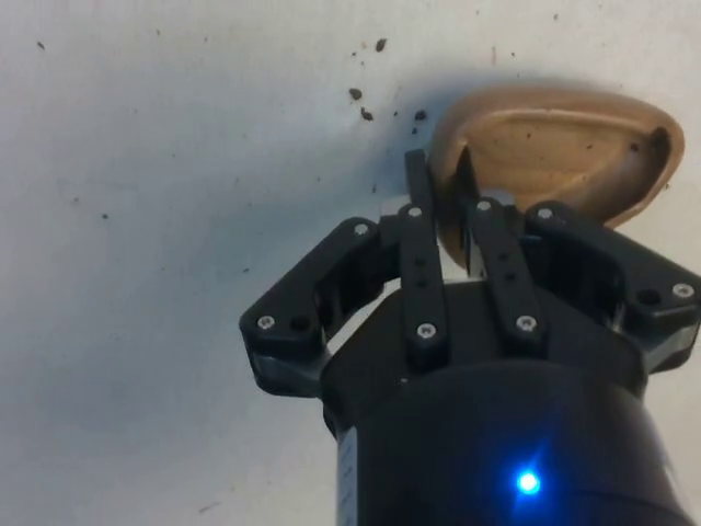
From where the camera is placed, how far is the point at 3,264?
0.299 m

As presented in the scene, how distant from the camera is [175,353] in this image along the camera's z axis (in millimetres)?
338

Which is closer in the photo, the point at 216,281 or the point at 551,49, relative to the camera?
the point at 551,49

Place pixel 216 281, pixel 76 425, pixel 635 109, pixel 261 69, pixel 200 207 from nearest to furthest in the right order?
pixel 635 109, pixel 261 69, pixel 200 207, pixel 216 281, pixel 76 425

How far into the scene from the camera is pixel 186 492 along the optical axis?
0.411m

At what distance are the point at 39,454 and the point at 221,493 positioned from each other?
4.22 inches

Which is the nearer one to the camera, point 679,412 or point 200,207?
point 200,207

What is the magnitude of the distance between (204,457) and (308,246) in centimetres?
16.4

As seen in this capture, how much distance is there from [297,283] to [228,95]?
0.365ft

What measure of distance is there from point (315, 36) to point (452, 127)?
0.064 meters

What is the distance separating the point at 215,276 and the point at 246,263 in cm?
1.7

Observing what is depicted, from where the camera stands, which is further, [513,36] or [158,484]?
[158,484]

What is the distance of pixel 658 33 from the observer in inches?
9.83

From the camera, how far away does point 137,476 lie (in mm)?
399

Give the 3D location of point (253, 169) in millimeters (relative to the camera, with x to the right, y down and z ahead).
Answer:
(-41, -44, 277)

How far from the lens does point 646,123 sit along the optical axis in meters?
0.229

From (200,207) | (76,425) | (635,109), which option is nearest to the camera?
(635,109)

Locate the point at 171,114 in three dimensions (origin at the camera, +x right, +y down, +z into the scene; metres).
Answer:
(-0.070, -0.062, 0.260)

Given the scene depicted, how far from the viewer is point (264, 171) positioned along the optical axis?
10.91 inches

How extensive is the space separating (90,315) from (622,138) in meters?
0.245

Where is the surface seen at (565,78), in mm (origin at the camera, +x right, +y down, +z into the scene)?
(82, -76, 259)

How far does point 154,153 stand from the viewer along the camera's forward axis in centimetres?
27.0

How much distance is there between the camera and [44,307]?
0.315 meters
